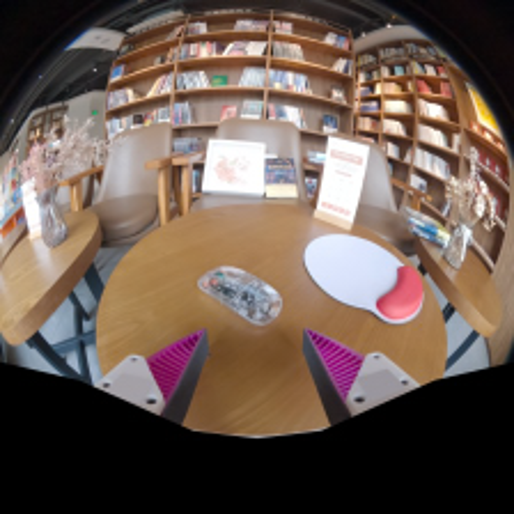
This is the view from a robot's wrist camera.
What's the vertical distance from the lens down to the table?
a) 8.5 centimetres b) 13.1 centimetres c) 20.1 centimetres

c) 20.1 centimetres

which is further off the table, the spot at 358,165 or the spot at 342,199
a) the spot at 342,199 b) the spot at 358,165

b) the spot at 358,165

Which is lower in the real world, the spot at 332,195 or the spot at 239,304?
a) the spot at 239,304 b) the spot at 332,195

a) the spot at 239,304

